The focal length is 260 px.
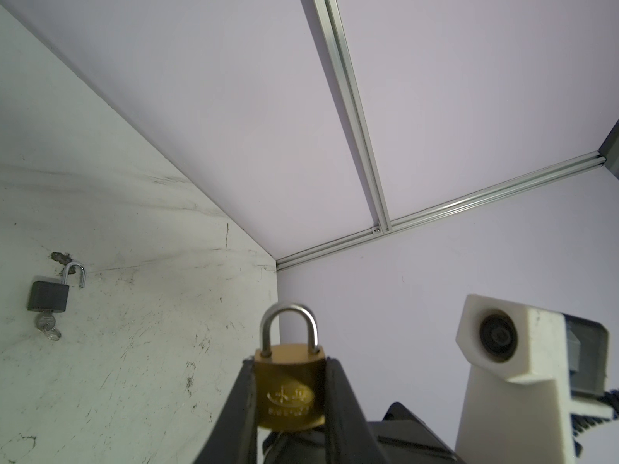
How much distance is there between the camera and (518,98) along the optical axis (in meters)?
0.56

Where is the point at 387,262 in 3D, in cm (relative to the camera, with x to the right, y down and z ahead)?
(23.6, 8.8, 82.8)

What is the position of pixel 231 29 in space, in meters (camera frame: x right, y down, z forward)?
(-0.123, -0.294, 0.395)

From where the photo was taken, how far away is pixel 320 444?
0.06 metres

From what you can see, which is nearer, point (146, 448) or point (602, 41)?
point (146, 448)

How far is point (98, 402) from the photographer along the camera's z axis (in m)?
0.29

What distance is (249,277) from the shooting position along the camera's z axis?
2.306 ft

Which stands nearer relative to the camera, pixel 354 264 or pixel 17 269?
pixel 17 269

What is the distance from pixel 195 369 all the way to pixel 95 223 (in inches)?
10.68

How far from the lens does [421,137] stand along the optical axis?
0.60 m

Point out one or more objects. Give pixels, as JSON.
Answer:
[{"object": "brass padlock", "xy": [288, 396]}]

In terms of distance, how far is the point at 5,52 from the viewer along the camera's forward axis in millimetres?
297

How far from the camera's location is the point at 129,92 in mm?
440

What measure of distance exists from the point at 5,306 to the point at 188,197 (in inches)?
13.75

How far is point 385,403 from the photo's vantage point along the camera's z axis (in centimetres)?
68.1

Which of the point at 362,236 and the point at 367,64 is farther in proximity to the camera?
the point at 362,236

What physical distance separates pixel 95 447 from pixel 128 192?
32.3 centimetres

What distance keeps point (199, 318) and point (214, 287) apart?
82 mm
